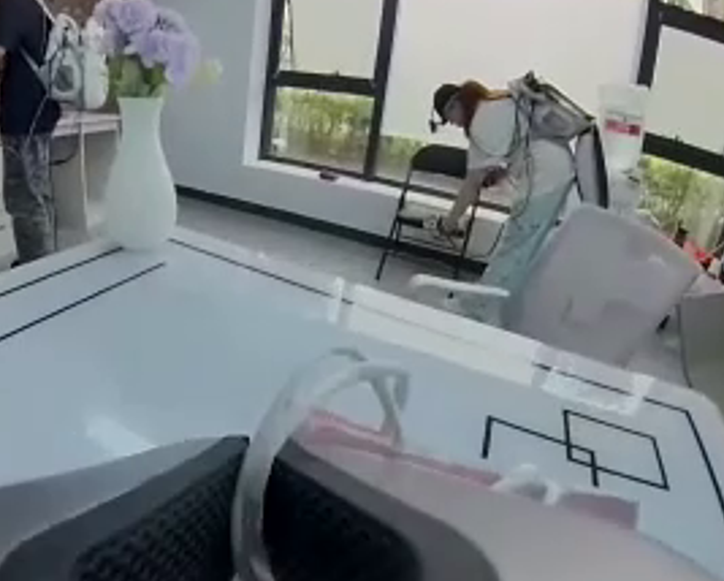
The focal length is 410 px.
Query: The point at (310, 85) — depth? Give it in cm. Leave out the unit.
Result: 286
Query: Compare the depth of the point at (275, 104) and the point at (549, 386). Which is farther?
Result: point at (275, 104)
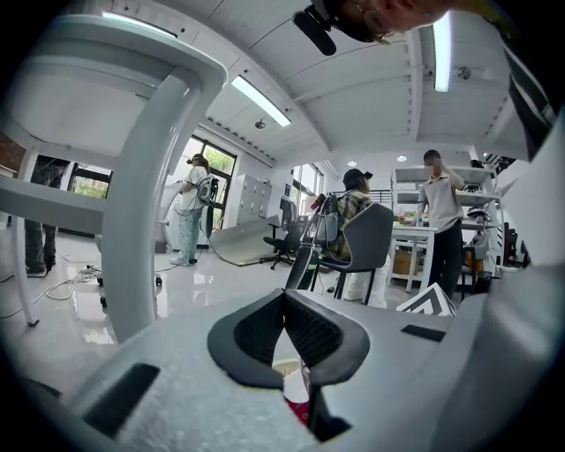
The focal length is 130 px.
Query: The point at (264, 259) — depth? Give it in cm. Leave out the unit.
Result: 236
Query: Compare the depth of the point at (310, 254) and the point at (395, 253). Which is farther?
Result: point at (395, 253)
